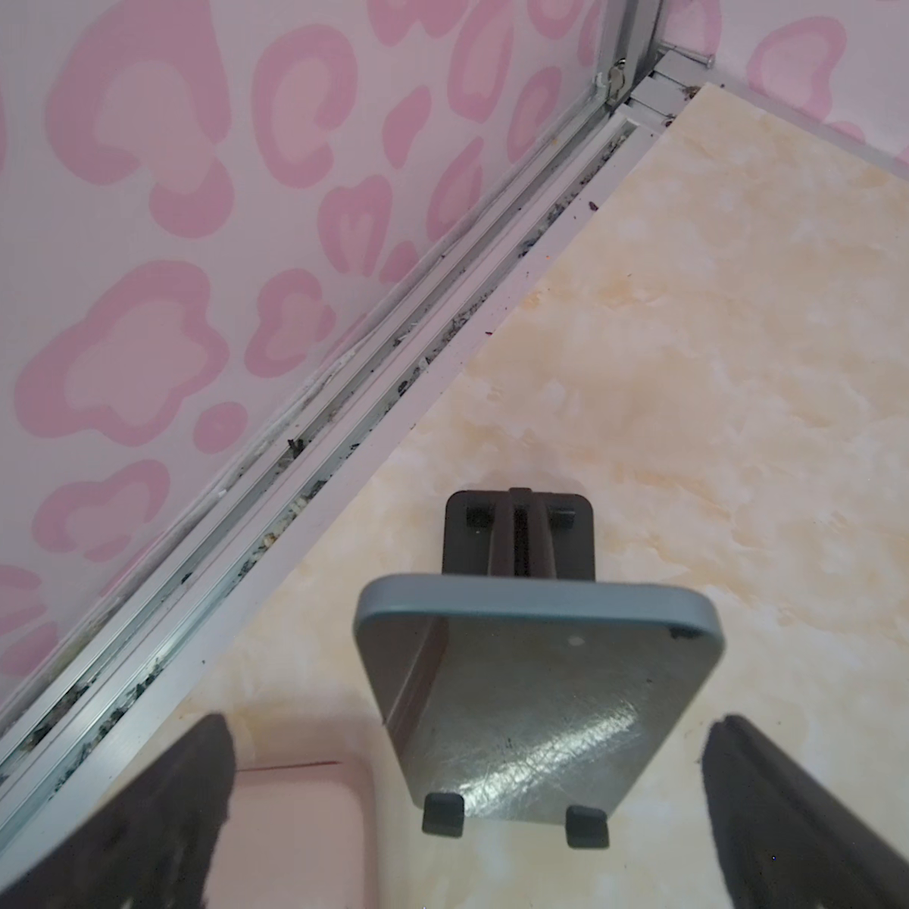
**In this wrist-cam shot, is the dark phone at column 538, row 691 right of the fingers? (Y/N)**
Y

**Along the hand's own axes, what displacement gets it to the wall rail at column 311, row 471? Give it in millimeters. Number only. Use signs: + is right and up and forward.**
(-83, -45, 186)

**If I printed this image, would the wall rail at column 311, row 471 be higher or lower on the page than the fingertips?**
higher

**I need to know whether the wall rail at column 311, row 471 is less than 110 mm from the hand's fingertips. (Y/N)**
N

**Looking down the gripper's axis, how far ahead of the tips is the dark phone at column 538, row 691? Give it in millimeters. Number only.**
18

